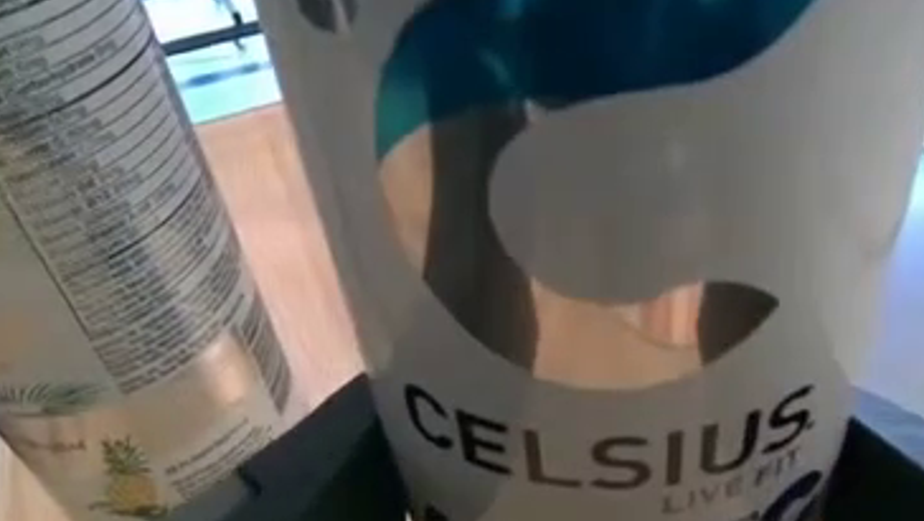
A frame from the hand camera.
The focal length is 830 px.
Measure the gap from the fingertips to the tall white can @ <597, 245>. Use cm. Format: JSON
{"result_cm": 5}

